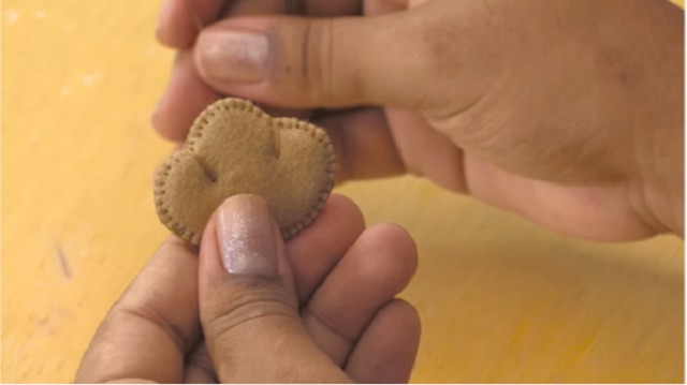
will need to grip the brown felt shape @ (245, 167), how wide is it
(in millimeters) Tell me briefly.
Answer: Around 38 millimetres, I'd say.
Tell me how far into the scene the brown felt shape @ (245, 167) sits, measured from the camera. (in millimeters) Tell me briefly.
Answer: It's 299 millimetres away.
